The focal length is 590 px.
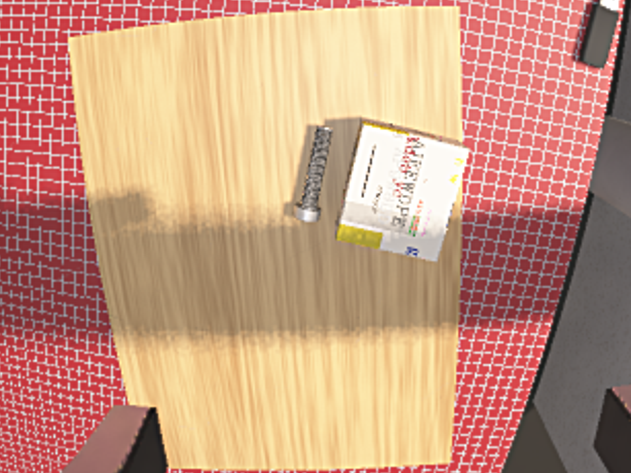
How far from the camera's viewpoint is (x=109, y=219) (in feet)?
1.16

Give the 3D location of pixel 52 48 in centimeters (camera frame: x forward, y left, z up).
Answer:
(32.3, 16.0, 11.4)

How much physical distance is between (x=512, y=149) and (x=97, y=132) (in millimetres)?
248

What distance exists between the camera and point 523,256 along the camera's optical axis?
0.35 metres

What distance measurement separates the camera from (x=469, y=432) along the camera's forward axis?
0.40 meters

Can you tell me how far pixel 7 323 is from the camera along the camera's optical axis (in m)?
0.38

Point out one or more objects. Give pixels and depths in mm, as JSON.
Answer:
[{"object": "bolt", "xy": [313, 177], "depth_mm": 330}, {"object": "USB stick", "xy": [601, 29], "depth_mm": 299}, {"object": "box", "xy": [399, 190], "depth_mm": 309}]

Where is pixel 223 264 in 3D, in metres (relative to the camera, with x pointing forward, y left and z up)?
(0.361, 0.057, -0.017)

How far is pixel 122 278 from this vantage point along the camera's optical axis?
1.203ft

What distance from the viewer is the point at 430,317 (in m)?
0.37

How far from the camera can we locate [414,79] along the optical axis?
322 millimetres

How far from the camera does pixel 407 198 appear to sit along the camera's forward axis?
31.0cm
